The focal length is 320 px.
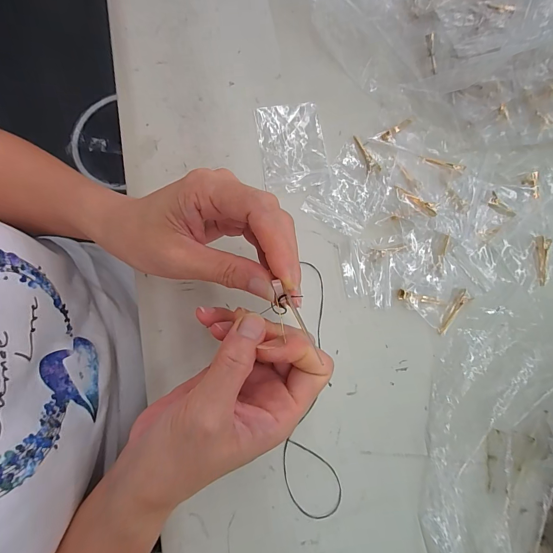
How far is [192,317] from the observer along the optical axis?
27.9 centimetres

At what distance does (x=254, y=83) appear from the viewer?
0.31m

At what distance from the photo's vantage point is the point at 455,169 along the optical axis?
11.35 inches

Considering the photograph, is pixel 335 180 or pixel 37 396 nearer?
pixel 37 396

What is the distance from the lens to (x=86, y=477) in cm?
24.7

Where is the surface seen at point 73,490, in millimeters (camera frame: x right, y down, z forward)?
(-142, 149, 232)

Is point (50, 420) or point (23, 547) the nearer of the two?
point (23, 547)

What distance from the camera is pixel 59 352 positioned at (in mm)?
254

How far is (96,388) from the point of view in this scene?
0.28 meters

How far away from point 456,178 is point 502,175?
0.05 meters

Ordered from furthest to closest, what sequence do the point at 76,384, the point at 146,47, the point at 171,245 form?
the point at 146,47 → the point at 76,384 → the point at 171,245

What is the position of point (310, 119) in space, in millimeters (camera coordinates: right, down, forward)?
(33, -153, 306)

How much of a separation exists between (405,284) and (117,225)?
22.7 cm

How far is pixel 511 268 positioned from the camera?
0.906 ft

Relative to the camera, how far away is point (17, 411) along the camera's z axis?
0.21m

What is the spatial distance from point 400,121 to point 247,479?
1.137 ft

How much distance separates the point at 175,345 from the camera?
0.27 m

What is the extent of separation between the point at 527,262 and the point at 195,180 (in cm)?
28.9

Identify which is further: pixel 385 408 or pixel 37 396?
pixel 385 408

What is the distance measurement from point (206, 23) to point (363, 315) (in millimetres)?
338

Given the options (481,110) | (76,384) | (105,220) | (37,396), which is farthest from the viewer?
(481,110)

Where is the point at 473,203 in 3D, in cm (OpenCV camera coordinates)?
(17.7, -6.6, 28.0)

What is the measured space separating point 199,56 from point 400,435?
0.40 meters
